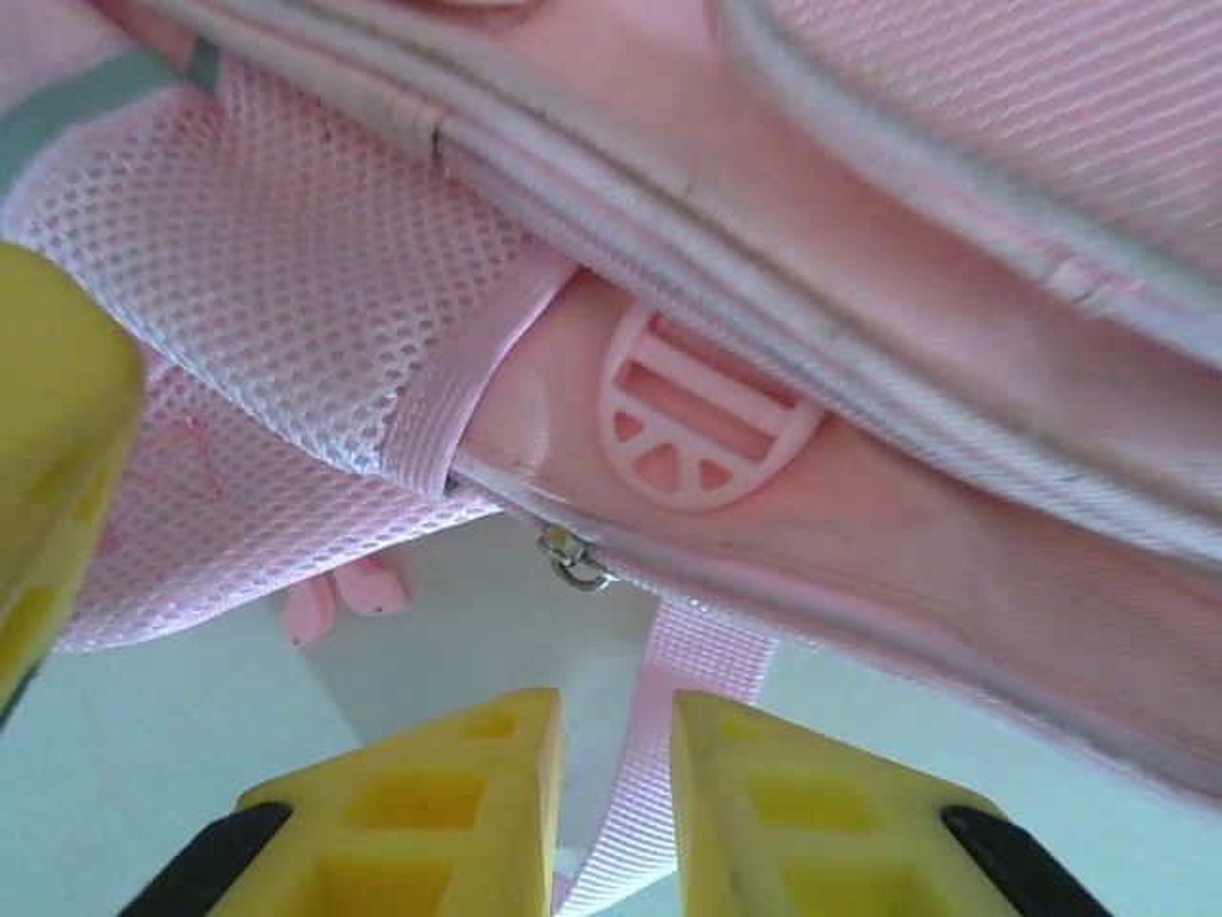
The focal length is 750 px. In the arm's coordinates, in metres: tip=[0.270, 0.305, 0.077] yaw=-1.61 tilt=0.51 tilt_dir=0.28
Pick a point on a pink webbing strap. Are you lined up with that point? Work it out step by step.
Pink webbing strap: pixel (699, 658)
Spot straight below the gripper: (662, 640)
Gap right in the image ≈ 0.007 m
Gap up in the image ≈ -0.004 m
Image right, in the arm's axes = (cos(yaw), sin(yaw)) = (cos(-1.61), sin(-1.61)) = (-0.039, -0.999)
Image up, in the arm's axes = (-sin(yaw), cos(yaw)) = (0.999, -0.039)
Move = gap right · image right + gap up · image up = 0.007 · (-0.039, -0.999) + (-0.004) · (0.999, -0.039) = (-0.004, -0.007) m
Goal = tip + move = (0.270, 0.305) + (-0.004, -0.007) = (0.266, 0.298) m
Distance to move = √((-0.004)² + (-0.007)²) = 0.008 m
Lined up (within 0.02 m)? 0.008 < 0.02, so yes
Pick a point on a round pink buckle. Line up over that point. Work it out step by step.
Round pink buckle: pixel (699, 421)
Spot straight below the gripper: (662, 640)
Gap right in the image ≈ 0.009 m
Gap up in the image ≈ 0.039 m
Image right, in the arm's axes = (cos(yaw), sin(yaw)) = (cos(-1.61), sin(-1.61)) = (-0.039, -0.999)
Image up, in the arm's axes = (-sin(yaw), cos(yaw)) = (0.999, -0.039)
Move = gap right · image right + gap up · image up = 0.009 · (-0.039, -0.999) + 0.039 · (0.999, -0.039) = (0.039, -0.011) m
Goal = tip + move = (0.270, 0.305) + (0.039, -0.011) = (0.309, 0.294) m
Distance to move = √(0.039² + (-0.011)²) = 0.041 m
Lined up already (within 0.02 m)? 0.041 ≥ 0.02, so no
